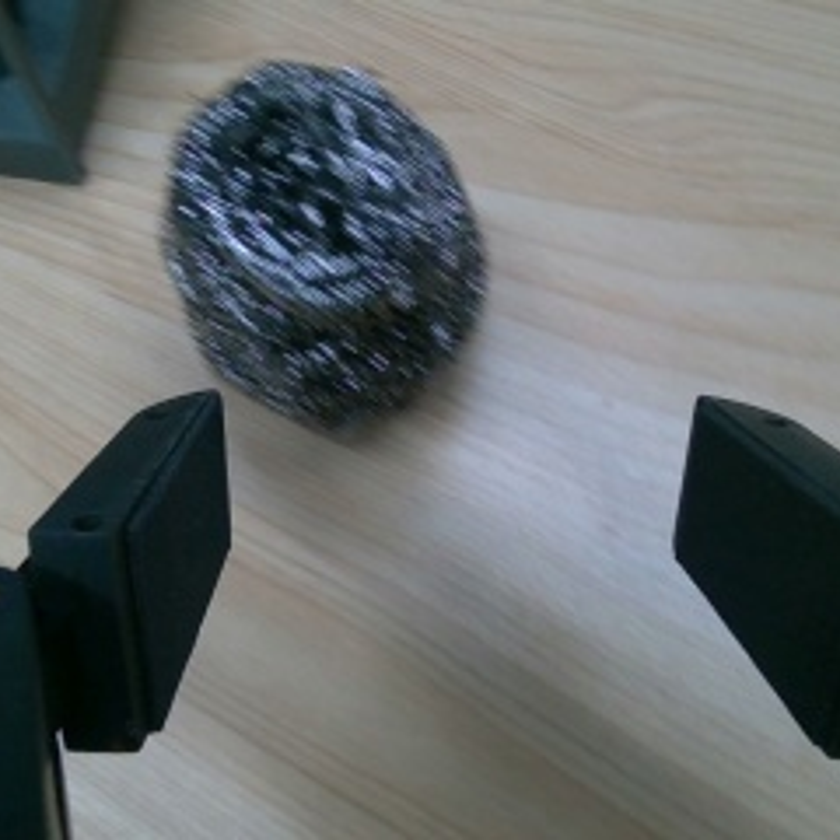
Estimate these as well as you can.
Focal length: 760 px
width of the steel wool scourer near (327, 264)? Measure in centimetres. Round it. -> 6 centimetres or so.
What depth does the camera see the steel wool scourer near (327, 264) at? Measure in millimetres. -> Maybe 125 millimetres.
